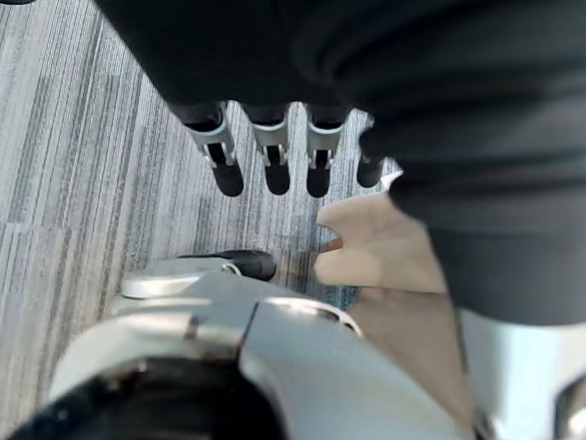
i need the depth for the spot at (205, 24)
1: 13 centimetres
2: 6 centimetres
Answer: 2
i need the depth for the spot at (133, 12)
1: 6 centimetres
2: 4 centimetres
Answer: 1
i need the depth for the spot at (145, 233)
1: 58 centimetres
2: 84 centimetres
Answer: 1
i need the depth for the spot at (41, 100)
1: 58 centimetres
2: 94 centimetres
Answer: 1
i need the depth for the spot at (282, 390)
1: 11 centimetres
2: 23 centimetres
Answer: 1
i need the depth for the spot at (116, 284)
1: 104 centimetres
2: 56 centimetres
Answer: 2
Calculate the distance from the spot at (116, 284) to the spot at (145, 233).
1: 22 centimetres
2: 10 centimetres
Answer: 2
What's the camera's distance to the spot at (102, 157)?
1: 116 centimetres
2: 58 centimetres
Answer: 2
